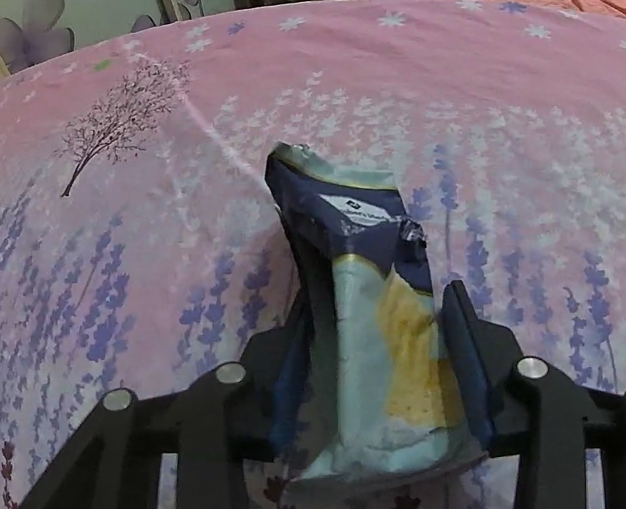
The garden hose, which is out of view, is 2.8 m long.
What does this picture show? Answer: A dark two-fingered gripper is around a crumpled packet on a pink and purple fabric printed with flowers and a tree.
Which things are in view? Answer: Gripper fingers, a crumpled packet, patterned fabric
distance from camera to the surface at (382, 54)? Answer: 206mm
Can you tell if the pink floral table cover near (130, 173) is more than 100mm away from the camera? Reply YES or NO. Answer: YES
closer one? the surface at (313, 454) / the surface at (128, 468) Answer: the surface at (128, 468)
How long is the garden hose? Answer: The garden hose is 2.8 m long.
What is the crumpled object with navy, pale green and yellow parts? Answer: It is a crumpled packet.
